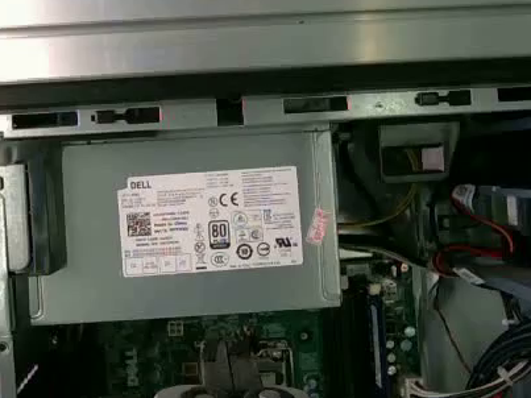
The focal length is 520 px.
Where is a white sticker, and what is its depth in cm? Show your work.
Location: (210, 220)
Opposite edges: (121, 228), (299, 214)
Size in pixels = √((299 - 121)² + (228 - 214)²) = 179 px
Real size ≈ 7.7 cm
Depth = focal length × real size / size in pixels = 520 × 7.7 / 179 = 22.4 cm
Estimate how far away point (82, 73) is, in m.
0.382
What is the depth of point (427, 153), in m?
0.232
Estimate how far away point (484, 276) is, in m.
0.290
